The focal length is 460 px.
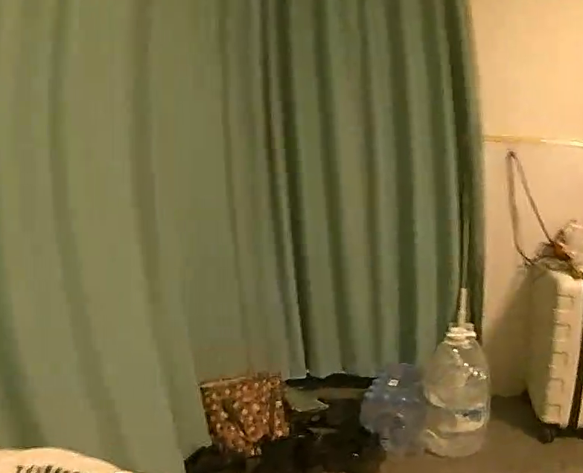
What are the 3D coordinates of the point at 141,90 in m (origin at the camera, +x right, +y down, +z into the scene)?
(-0.417, -0.427, 1.202)

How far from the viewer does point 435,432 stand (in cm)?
140.6

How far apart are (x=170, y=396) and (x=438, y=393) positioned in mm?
872

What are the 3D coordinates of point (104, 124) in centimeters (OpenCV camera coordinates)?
(-45.1, -29.2, 103.7)

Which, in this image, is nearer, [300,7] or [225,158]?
[225,158]

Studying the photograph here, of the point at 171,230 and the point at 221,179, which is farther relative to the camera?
the point at 221,179

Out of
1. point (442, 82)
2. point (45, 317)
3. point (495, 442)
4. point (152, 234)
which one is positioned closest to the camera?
point (45, 317)

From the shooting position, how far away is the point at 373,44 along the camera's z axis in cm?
190.4

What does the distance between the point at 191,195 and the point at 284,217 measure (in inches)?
24.90

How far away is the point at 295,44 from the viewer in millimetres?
1981

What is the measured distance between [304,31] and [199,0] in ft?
2.043

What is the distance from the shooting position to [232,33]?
5.737 feet

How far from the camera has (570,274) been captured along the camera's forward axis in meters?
1.375

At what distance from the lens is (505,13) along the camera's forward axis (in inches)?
65.96

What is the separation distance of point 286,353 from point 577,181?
1517 mm

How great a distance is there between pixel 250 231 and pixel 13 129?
1.190m

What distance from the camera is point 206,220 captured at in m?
1.578

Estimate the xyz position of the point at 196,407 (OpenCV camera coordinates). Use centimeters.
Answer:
(-31.9, 54.5, 140.4)

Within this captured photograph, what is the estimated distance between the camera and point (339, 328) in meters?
2.094

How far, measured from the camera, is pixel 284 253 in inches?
80.96

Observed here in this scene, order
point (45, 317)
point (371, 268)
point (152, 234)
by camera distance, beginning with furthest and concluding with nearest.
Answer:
1. point (371, 268)
2. point (152, 234)
3. point (45, 317)

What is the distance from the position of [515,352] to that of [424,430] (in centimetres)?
64.8

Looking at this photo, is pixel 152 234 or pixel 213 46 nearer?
pixel 152 234
